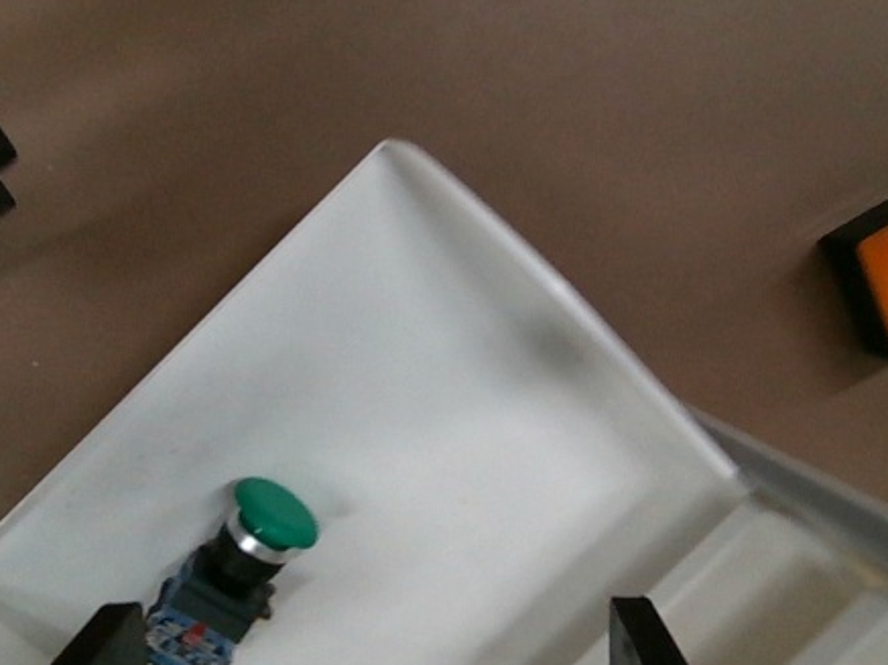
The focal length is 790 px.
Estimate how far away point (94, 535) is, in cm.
31.8
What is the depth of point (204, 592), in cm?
30.8
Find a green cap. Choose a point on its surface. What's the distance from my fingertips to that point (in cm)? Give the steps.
Where the fingertips would meet: pixel (377, 611), depth ≈ 16.4 cm
Green cap: pixel (277, 519), depth ≈ 30.9 cm
Ahead = object depth − fingertip depth = 30.9 − 16.4 = 14.5 cm
Right of the fingertips ≈ -4.9 cm
Down from the fingertips ≈ 1.7 cm
Straight-line distance = √(ahead² + right² + down²) = √(14.5² + (-4.9)² + 1.7²) = 15.4 cm
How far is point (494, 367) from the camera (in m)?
0.338
